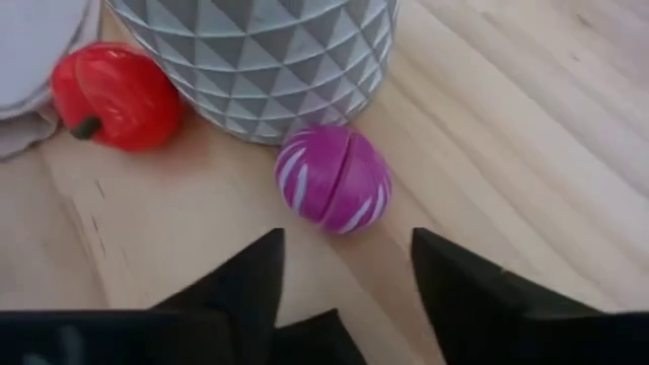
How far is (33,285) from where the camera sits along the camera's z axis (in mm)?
175

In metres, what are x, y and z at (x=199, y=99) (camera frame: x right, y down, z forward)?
(-0.058, -0.041, 0.156)

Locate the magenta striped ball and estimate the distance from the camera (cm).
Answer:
(333, 179), 13.8 cm

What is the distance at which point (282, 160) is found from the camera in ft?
0.484

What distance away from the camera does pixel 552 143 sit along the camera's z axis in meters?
0.181

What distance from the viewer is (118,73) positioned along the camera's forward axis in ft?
0.527

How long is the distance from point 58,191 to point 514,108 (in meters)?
0.271

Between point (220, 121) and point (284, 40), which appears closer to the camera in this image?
point (284, 40)

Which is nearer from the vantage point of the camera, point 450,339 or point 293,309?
point 450,339

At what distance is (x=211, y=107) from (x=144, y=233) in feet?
0.263

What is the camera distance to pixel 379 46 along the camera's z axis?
15.5cm

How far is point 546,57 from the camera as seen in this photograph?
201 millimetres

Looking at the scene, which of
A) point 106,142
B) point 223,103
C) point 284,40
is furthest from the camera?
point 106,142

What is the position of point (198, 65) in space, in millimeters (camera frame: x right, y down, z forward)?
(-46, -45, 124)

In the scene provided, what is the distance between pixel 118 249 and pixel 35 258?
47 mm

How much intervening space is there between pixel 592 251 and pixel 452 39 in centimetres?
14.4

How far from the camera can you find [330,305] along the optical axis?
0.527 ft

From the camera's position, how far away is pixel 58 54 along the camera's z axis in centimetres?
21.5
